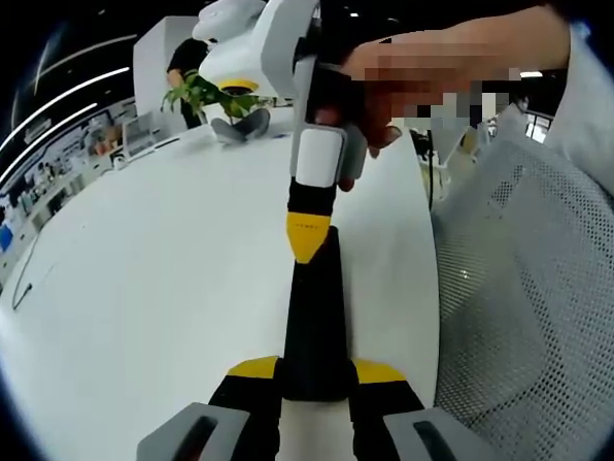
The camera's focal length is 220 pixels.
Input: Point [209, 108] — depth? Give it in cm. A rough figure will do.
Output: about 55 centimeters
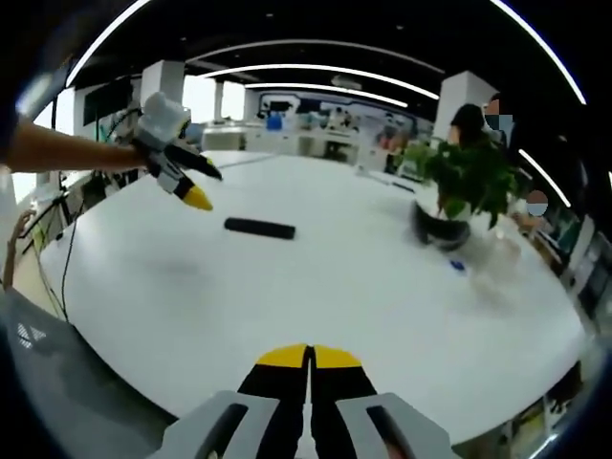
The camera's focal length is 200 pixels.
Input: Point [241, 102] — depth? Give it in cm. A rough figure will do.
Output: about 429 centimeters
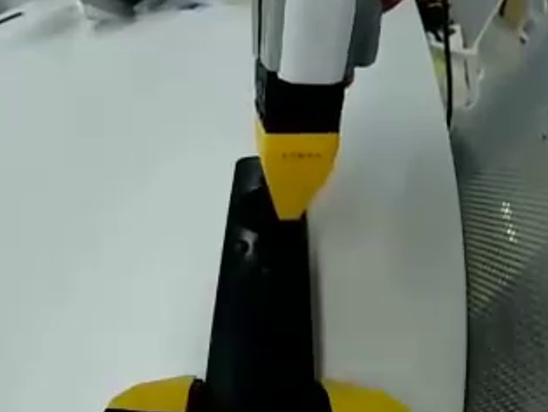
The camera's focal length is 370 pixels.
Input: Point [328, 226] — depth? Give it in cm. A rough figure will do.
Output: about 19 centimeters
